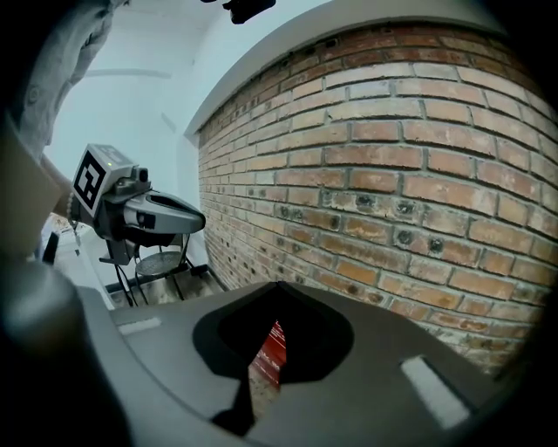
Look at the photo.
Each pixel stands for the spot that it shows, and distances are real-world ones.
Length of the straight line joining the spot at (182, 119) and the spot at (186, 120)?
They're about 3.7 inches apart.
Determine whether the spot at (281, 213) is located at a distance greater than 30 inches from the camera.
No
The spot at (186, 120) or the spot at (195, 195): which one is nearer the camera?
The spot at (186, 120) is in front.
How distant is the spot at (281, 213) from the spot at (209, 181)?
The distance is about 29.4 inches.
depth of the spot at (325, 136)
12.4 inches.
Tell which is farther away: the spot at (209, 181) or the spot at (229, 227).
The spot at (209, 181) lies farther out.
